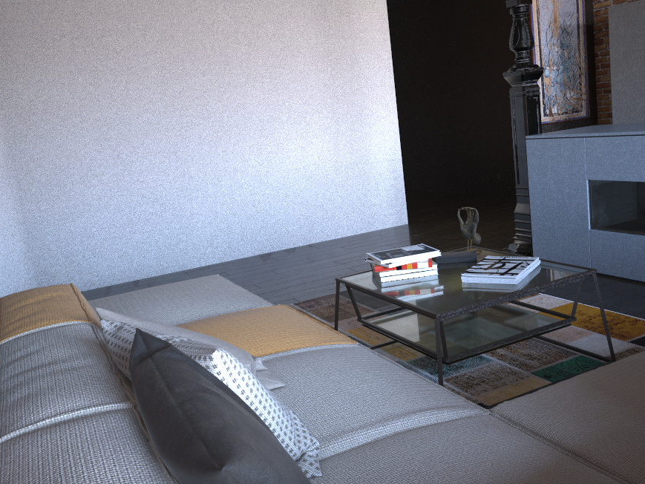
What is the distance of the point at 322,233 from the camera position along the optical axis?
6054 millimetres

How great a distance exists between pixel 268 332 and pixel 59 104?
11.6 ft

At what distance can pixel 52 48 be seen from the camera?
16.1ft

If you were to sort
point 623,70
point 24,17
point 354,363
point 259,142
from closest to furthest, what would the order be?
point 354,363 < point 24,17 < point 259,142 < point 623,70

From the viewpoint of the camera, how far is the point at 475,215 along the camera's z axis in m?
3.04

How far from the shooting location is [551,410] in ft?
5.04

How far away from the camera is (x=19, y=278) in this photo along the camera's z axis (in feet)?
16.4

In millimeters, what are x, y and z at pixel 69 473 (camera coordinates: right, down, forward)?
(-364, 333, 951)

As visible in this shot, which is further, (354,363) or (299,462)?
(354,363)

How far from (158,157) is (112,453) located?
4.56 metres

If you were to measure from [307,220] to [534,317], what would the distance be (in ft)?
11.3

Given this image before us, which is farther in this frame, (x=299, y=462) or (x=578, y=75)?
(x=578, y=75)

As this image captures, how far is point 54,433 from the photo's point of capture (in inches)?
43.1

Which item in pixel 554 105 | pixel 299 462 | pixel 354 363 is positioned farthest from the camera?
pixel 554 105

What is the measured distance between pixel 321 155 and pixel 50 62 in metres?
2.34

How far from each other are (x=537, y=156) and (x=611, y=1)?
381 centimetres

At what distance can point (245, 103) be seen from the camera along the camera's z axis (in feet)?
18.4

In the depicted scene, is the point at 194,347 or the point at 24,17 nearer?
the point at 194,347

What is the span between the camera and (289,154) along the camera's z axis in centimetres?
582

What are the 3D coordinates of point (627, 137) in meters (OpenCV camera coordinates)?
(1.65, -0.56, 3.54)

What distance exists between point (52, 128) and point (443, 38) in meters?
4.75

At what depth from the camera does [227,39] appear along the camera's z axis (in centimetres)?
547

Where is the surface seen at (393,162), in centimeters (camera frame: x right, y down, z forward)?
(68, -76, 629)
